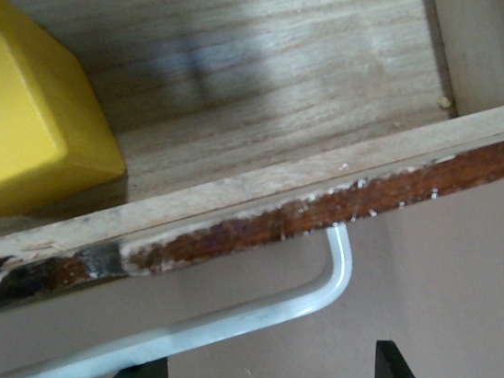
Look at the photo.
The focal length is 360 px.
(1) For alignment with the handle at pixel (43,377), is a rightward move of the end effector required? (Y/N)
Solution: N.
